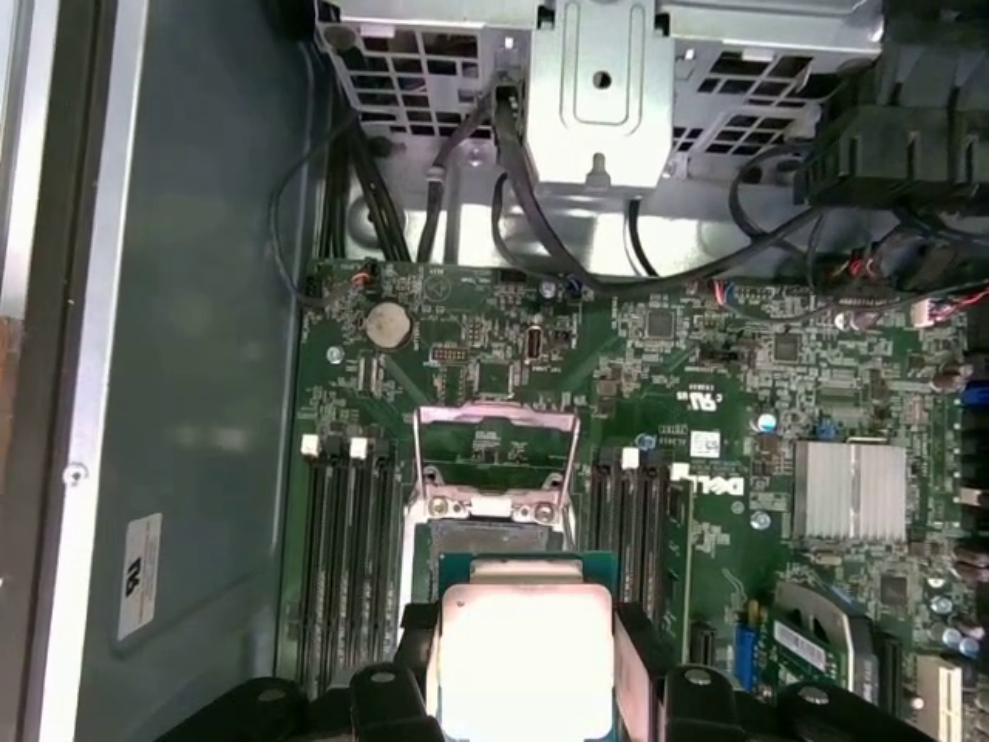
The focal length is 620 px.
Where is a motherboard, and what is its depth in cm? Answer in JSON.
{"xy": [761, 467], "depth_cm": 27.3}
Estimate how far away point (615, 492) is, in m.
0.27
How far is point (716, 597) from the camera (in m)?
0.27
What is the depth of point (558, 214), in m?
0.30
